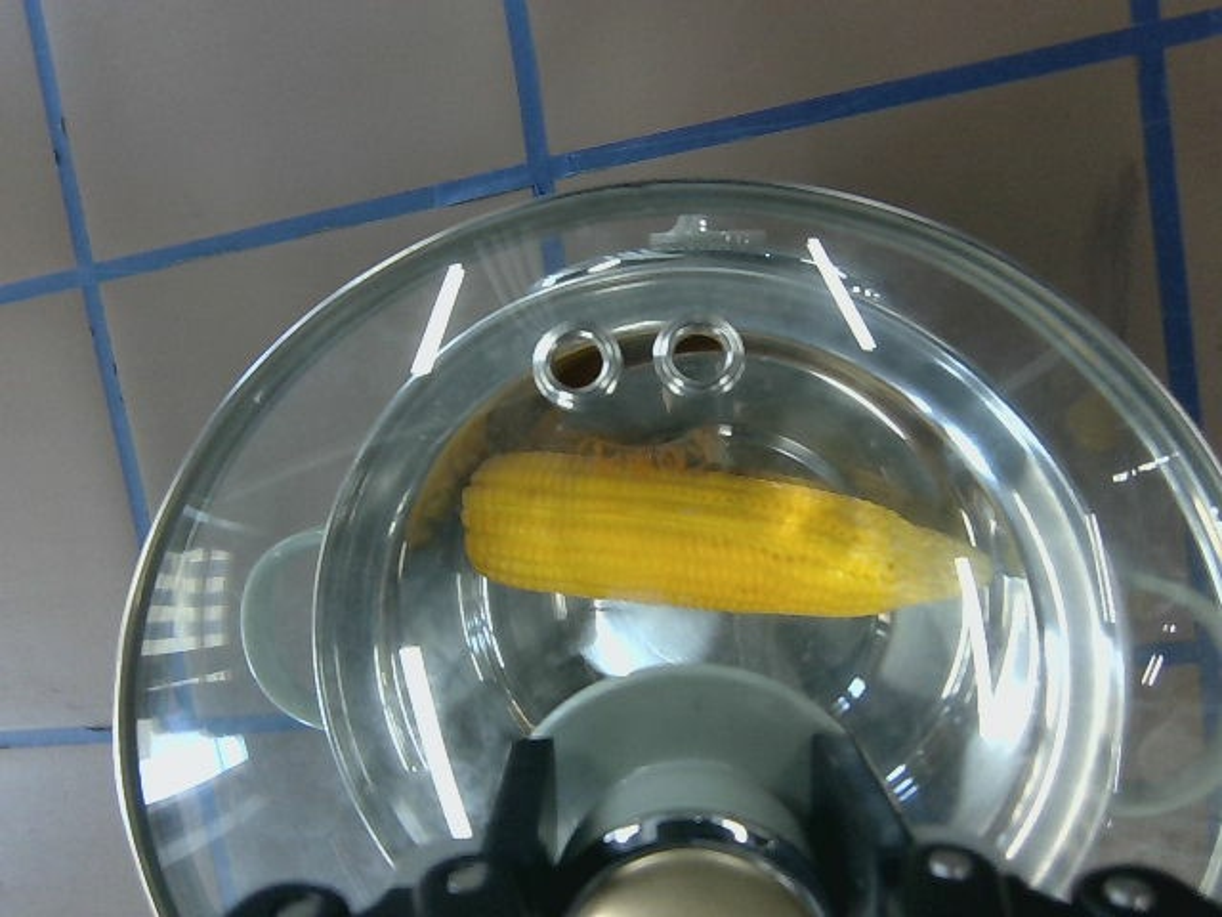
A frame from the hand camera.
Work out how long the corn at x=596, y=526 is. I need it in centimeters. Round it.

15cm

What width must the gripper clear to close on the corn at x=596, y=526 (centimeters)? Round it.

4cm

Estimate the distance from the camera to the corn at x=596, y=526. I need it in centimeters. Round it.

26cm

